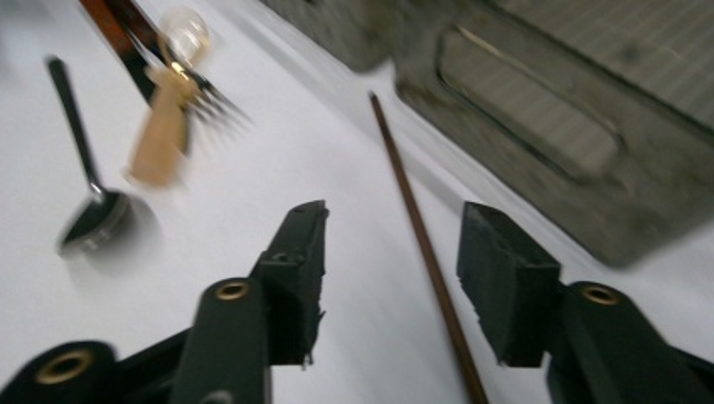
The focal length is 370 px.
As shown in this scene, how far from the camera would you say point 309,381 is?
0.468 ft

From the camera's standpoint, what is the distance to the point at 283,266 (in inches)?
2.78

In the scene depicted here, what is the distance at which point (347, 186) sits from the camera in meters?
0.188

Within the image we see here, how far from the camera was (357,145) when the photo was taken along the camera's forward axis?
0.658ft

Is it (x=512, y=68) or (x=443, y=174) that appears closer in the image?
(x=512, y=68)

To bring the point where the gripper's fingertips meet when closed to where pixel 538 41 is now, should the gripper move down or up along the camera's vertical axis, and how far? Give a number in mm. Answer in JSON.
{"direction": "up", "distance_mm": 61}

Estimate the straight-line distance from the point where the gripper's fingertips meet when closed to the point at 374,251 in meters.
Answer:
0.059

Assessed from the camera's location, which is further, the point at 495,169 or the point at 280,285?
the point at 495,169

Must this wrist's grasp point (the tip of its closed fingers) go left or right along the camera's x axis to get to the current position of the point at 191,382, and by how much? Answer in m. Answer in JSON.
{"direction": "left", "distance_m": 0.031}

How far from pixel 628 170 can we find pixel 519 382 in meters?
0.085

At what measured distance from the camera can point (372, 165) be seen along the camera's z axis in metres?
0.193

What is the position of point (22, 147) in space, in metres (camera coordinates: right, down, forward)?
(-0.202, -0.033, 0.220)

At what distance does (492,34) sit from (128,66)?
0.233 meters

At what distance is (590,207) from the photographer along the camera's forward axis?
14.6cm

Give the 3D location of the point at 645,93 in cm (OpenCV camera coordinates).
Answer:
(8.5, -3.2, 10.7)

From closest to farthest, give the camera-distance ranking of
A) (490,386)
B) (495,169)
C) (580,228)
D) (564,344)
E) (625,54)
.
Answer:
(564,344) < (625,54) < (490,386) < (580,228) < (495,169)

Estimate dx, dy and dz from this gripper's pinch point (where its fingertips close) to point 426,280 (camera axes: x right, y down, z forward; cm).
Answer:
(2.2, 2.8, 4.7)

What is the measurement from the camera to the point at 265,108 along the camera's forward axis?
0.221 meters

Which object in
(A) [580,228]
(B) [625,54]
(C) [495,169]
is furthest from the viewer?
(C) [495,169]

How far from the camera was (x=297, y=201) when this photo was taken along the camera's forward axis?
18.6cm

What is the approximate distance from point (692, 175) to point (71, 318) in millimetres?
243

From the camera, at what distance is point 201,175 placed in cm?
20.0

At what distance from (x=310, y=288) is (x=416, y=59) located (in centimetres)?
14.0

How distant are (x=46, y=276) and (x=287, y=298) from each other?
0.562 feet

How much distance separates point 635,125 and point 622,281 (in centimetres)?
7.3

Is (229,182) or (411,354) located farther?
(229,182)

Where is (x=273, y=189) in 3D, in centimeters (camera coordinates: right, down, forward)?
(-4.3, -0.7, 19.1)
